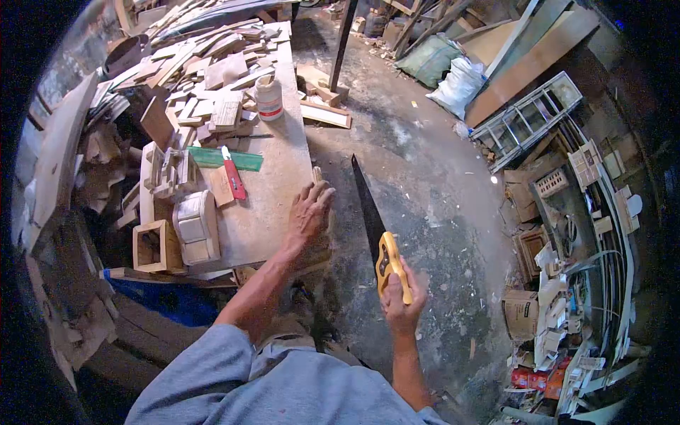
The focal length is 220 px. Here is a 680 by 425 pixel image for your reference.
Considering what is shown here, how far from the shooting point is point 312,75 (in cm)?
166.2

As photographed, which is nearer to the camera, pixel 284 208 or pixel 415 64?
pixel 284 208

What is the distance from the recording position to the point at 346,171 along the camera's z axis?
5.170ft

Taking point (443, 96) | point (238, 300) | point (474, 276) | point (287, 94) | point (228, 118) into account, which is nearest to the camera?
point (238, 300)

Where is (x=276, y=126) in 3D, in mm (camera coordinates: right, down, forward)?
(-200, -273, 576)

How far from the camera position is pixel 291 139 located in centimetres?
56.9

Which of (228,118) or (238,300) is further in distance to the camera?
(228,118)

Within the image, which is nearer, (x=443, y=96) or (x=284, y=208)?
(x=284, y=208)

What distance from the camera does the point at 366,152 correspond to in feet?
5.580

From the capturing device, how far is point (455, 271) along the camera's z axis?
59.19 inches

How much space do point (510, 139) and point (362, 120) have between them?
4.937 ft

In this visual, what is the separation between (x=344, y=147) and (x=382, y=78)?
1093mm

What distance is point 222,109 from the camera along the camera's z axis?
0.474 m

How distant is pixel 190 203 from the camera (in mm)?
396

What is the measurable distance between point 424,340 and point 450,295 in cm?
39.7

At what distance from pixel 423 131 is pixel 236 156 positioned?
72.02 inches

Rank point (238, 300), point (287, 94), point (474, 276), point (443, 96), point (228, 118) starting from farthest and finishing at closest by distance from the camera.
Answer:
point (443, 96)
point (474, 276)
point (287, 94)
point (228, 118)
point (238, 300)

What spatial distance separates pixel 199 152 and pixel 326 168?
3.651 feet

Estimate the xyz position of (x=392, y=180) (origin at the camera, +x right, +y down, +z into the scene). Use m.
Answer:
(0.366, -0.300, 1.650)

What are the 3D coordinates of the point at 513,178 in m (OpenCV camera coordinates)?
(1.795, -0.441, 1.789)

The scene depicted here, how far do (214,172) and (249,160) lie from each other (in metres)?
0.103

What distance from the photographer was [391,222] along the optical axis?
152.9cm

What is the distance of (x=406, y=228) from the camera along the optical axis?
1538mm
